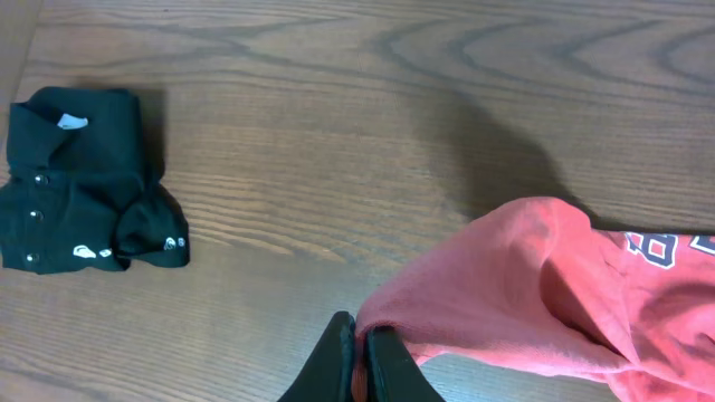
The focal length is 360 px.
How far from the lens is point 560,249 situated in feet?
1.021

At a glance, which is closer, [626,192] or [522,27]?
[626,192]

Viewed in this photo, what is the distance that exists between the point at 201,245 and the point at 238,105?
0.175 meters

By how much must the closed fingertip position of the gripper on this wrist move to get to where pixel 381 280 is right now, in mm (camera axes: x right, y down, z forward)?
(23, 50, 285)

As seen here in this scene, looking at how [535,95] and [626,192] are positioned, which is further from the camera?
[535,95]

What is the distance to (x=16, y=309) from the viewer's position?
45.4cm

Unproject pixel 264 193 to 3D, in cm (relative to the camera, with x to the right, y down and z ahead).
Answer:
(-11.1, -0.9, 42.1)

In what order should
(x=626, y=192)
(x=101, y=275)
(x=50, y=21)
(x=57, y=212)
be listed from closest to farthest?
(x=626, y=192), (x=57, y=212), (x=101, y=275), (x=50, y=21)

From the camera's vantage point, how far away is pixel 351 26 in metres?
0.436

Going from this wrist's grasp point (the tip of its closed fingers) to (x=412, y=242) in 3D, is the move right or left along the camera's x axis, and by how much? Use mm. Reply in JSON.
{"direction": "right", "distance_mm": 56}

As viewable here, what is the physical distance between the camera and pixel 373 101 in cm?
41.5

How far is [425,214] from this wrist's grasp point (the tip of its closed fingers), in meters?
0.297

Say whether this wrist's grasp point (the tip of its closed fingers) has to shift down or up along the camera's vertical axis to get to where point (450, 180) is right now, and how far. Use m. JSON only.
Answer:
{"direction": "up", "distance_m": 0.056}

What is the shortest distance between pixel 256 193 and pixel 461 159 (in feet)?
0.769

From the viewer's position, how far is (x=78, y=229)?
38.2 cm

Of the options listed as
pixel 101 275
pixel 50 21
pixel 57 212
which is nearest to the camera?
pixel 57 212

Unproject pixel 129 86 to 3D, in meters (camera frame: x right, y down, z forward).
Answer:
(-0.310, -0.154, 0.482)

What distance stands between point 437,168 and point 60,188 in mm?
403

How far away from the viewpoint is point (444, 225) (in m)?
0.378

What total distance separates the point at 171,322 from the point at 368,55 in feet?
1.261

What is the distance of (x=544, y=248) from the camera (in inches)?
11.75

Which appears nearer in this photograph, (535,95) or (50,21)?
(535,95)

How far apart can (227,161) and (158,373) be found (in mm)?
254

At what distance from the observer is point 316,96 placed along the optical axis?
1.408 feet

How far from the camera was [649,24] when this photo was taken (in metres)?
0.375

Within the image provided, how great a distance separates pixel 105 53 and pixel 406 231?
480 mm

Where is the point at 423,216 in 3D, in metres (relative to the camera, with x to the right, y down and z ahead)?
(0.067, 0.016, 0.383)
